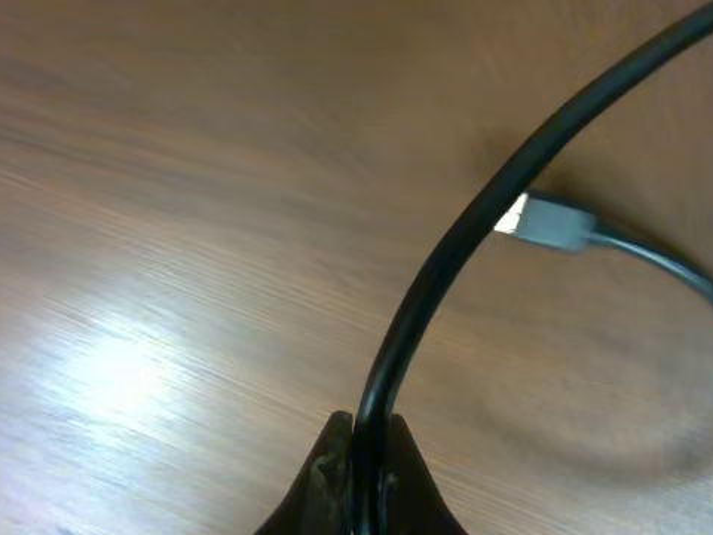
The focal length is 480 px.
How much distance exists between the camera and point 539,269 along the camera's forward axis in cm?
15.6

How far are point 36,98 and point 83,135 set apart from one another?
0.094 ft

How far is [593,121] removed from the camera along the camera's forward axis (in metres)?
0.143

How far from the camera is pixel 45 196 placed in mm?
216

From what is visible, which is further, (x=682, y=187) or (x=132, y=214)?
(x=132, y=214)

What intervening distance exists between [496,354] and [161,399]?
0.479 feet

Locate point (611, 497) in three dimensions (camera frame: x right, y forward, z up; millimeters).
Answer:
(88, 160, -79)

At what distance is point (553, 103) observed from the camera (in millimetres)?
146

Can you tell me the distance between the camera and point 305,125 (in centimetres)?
17.3

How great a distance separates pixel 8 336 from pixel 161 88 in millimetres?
147

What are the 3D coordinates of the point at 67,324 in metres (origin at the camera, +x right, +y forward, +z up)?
(-0.132, 0.225, -0.026)

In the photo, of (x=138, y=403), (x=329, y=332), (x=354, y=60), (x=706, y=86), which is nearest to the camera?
(x=706, y=86)

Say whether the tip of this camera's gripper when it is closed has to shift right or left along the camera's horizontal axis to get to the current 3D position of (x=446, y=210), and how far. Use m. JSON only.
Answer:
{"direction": "right", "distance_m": 0.027}

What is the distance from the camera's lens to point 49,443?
24.2 centimetres

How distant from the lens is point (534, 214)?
13.9 cm

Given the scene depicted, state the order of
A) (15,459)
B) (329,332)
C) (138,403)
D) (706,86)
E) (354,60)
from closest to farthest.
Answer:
(706,86), (354,60), (329,332), (138,403), (15,459)

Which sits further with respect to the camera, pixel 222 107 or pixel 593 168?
pixel 222 107

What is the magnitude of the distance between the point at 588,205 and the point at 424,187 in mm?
53

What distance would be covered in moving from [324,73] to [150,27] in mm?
74

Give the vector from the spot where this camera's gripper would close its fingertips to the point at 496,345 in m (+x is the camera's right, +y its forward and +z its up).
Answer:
(0.045, 0.069, 0.007)

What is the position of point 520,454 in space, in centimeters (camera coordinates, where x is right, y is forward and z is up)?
(5.8, 16.8, -6.6)

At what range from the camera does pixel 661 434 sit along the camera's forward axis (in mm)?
152

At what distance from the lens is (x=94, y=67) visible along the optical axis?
0.197 meters

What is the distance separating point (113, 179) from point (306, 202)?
0.285 ft

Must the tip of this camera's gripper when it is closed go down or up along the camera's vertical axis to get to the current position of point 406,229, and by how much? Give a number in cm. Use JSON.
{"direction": "up", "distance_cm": 4.7}

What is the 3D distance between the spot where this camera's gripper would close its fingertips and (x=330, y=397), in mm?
95

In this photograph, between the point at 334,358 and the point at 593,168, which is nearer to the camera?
the point at 593,168
